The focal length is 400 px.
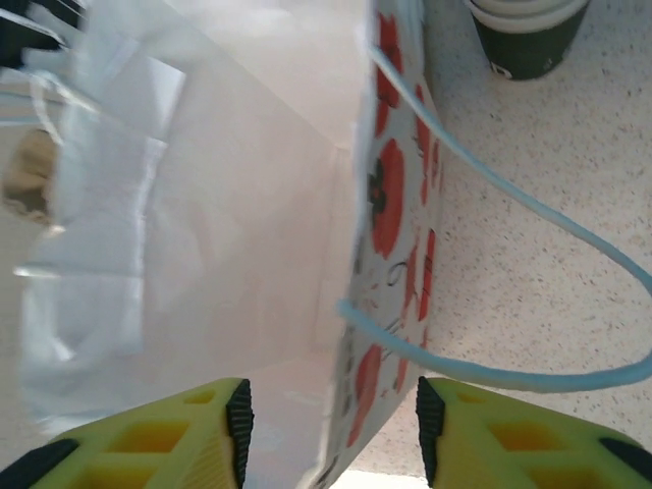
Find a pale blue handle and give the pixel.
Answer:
[509,378]

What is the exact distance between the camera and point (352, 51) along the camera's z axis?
0.240 meters

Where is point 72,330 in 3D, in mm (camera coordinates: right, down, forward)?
(-115, 37, 178)

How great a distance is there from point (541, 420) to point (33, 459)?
82 millimetres

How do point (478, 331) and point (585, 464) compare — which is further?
point (478, 331)

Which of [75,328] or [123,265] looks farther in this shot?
[123,265]

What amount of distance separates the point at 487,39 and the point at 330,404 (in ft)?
0.938

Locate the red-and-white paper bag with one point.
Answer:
[392, 204]

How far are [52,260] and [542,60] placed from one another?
34.3cm

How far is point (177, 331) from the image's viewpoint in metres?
0.231

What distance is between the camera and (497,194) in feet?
1.117

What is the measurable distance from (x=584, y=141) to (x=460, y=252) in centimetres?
13.1

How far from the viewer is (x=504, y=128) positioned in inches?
13.53

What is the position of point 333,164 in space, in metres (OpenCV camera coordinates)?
(0.006, -0.086, 0.406)

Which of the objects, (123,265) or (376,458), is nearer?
(123,265)

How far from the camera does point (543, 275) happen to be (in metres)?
0.319

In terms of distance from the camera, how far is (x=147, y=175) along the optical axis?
0.209 m

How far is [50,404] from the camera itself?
0.535ft

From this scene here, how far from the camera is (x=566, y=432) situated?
64mm
